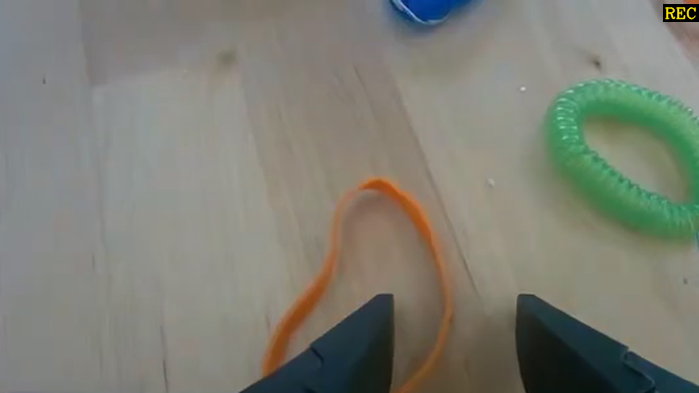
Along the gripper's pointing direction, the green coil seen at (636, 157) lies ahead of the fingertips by 0.02 meters.
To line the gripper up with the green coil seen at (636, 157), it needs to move 0.05 meters right.
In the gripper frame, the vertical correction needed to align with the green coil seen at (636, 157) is 0.04 meters up.
